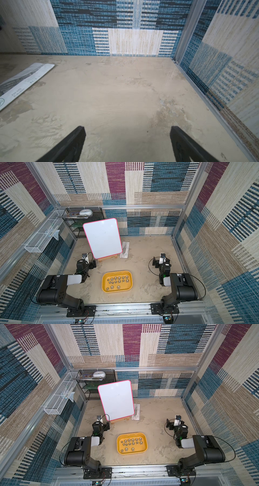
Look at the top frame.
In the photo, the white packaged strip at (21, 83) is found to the left of the gripper.
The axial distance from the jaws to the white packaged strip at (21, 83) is 17.0 centimetres.
